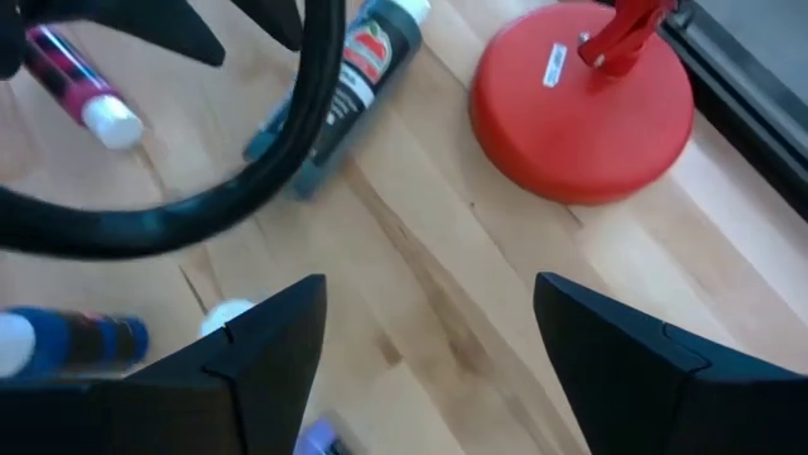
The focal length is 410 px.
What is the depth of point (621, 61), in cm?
25.2
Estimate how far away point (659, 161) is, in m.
0.254
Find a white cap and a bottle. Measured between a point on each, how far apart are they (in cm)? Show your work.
White cap: pixel (110, 119), depth ≈ 25.6 cm
Bottle: pixel (54, 62), depth ≈ 26.0 cm
Gap across the image ≈ 5.4 cm
Depth gap = 26.0 − 25.6 = 0.4 cm
Total distance = √(gap across the image² + depth gap²) = √(5.4² + 0.4²) = 5.4 cm
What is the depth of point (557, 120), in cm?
26.0
